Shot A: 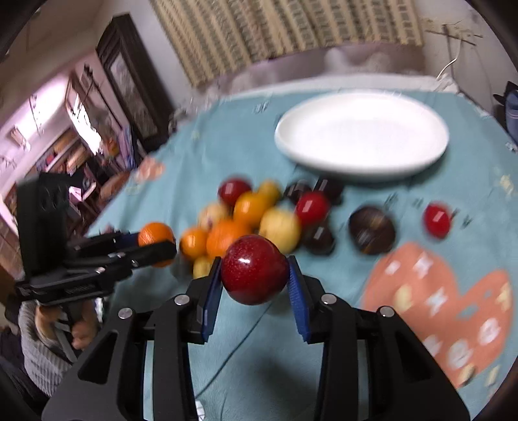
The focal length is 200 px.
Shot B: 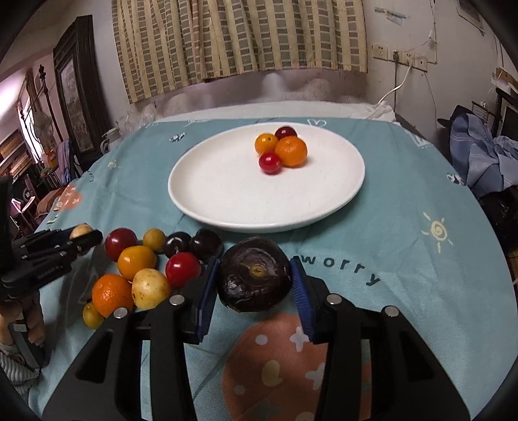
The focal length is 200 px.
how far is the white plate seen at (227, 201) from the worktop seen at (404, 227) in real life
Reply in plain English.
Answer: In the real scene, the worktop seen at (404, 227) and the white plate seen at (227, 201) are separated by 7.9 inches, point to point.
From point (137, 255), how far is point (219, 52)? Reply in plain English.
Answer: distance from point (137, 255) to point (219, 52) is roughly 37.7 inches
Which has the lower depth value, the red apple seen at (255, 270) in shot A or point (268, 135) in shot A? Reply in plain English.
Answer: Measured from the camera, the closer of the red apple seen at (255, 270) in shot A and point (268, 135) in shot A is the red apple seen at (255, 270) in shot A.
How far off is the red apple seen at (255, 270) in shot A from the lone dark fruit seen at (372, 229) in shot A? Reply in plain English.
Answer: The segment joining the lone dark fruit seen at (372, 229) in shot A and the red apple seen at (255, 270) in shot A has a length of 3.9 inches.
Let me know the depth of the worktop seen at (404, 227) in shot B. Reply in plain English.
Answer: The z-distance from the camera to the worktop seen at (404, 227) in shot B is 6.0 inches.
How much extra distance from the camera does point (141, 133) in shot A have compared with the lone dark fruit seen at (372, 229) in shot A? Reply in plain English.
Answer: Along the optical axis, point (141, 133) in shot A lies beyond the lone dark fruit seen at (372, 229) in shot A by 59.6 inches.
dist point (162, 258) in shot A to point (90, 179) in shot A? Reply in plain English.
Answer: Taking depth into account, point (162, 258) in shot A and point (90, 179) in shot A are 165.0 inches apart.
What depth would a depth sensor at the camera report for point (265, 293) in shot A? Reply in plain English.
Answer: The z-distance from the camera to point (265, 293) in shot A is 4.0 inches.
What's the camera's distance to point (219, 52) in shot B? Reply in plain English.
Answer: The camera sees point (219, 52) in shot B at a depth of 27.5 inches.
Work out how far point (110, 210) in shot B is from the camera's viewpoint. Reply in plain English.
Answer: Relative to the camera, point (110, 210) in shot B sits at a depth of 10.7 inches.
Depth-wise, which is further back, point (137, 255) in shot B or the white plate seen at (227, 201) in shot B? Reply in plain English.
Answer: For point (137, 255) in shot B versus the white plate seen at (227, 201) in shot B, the deeper object is the white plate seen at (227, 201) in shot B.
